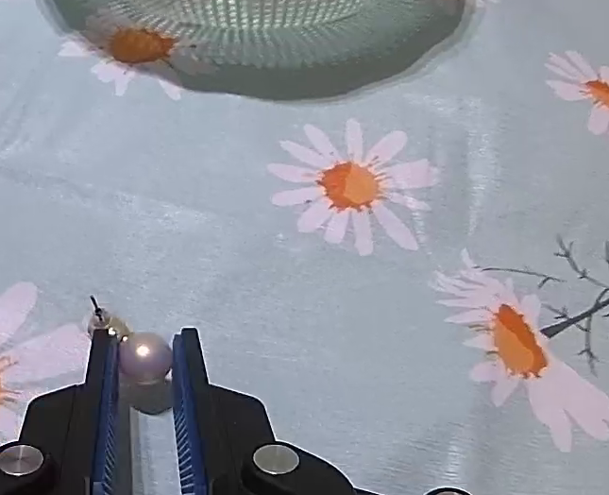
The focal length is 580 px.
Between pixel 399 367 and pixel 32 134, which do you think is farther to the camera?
pixel 32 134

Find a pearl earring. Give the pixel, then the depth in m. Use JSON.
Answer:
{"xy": [145, 361], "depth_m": 0.116}

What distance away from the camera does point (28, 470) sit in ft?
0.216

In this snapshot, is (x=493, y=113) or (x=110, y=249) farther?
(x=493, y=113)

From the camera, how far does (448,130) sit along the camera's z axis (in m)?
0.204

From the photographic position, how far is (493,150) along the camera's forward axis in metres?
0.201

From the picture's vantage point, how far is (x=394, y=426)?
138 millimetres

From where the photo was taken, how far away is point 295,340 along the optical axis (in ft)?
0.492

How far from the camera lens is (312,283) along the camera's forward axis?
0.532 feet

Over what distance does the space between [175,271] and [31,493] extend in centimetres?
9.7

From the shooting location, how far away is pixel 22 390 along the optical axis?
12.6 centimetres

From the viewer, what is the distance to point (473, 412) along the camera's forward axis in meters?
0.143

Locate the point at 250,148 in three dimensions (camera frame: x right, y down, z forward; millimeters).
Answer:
(-17, -32, 190)

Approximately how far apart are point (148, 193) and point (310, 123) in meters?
0.063

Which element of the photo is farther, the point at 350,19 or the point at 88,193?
the point at 350,19

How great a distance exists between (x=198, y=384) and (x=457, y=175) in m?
0.129

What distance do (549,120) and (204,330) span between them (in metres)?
0.156

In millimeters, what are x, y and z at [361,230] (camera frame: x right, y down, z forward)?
(17, -5, 177)
